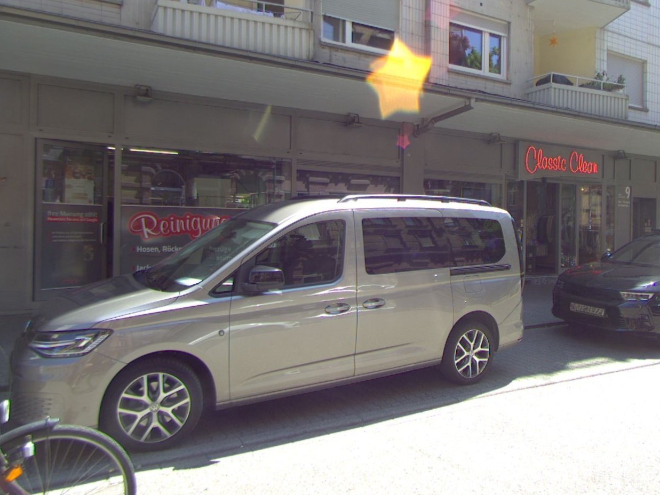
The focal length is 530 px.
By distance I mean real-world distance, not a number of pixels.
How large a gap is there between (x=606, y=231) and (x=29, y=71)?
1339 cm

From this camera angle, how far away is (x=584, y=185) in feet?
47.2

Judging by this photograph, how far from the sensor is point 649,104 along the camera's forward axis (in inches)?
538

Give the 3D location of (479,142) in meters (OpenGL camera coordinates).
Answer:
(3.41, 2.30, -11.66)

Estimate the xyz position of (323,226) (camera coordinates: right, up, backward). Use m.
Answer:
(-0.05, 0.17, -4.48)

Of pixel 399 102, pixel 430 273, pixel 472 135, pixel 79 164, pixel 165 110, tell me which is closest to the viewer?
pixel 430 273

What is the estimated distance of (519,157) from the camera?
12.2 metres

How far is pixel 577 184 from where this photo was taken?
15305 mm

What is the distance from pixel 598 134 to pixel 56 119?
36.9 feet

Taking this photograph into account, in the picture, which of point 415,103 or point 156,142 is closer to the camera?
point 156,142

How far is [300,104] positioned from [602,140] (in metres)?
8.02

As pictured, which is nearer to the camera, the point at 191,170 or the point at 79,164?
the point at 79,164

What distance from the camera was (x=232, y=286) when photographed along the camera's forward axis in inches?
161

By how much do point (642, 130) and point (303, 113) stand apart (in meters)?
8.07

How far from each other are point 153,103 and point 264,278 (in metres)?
5.64

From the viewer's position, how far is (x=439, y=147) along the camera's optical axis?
36.6 ft

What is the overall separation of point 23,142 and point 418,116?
6.76 metres

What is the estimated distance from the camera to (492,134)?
11731 millimetres

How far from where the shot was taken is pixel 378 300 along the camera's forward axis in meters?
4.69

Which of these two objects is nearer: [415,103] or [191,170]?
[415,103]

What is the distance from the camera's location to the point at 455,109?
9.93 metres

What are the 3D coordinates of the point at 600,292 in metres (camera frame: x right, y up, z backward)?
(3.83, -0.62, -7.16)

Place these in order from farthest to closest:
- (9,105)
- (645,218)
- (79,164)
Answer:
1. (645,218)
2. (79,164)
3. (9,105)
